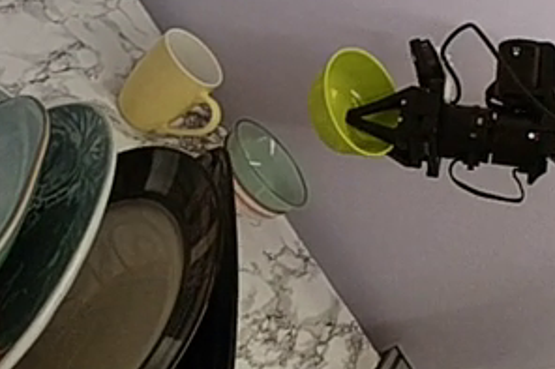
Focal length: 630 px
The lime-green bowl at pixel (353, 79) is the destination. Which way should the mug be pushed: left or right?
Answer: Right.
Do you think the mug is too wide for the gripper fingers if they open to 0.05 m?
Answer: Yes.
